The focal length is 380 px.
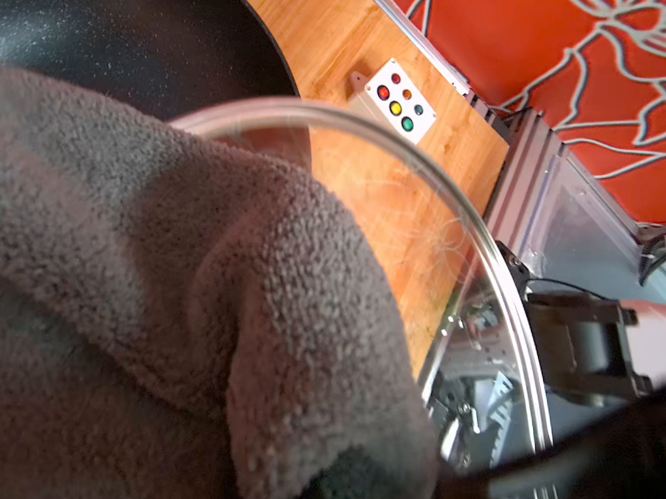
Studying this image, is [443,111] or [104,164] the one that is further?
[443,111]

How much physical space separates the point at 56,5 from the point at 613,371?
0.525 m

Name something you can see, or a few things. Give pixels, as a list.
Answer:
- dark grey cloth (8,262)

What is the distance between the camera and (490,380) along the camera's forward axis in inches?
19.47

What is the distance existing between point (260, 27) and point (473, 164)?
1.111ft

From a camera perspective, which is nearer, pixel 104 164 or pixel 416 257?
pixel 104 164

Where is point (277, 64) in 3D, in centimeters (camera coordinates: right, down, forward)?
(-4.5, -13.8, 29.2)

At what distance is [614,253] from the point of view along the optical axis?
2.191ft

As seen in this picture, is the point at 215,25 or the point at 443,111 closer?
the point at 215,25

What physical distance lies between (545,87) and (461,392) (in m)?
0.400

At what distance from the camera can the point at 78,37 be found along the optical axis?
26.3cm

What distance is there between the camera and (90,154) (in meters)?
0.094

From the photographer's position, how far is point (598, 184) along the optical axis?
0.667 metres

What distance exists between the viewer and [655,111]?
1.764 ft

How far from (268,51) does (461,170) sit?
12.10 inches

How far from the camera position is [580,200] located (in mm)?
637

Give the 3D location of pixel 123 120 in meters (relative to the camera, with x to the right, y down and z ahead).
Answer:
(-0.061, -0.035, 0.100)

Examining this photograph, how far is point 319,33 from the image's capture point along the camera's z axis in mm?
417
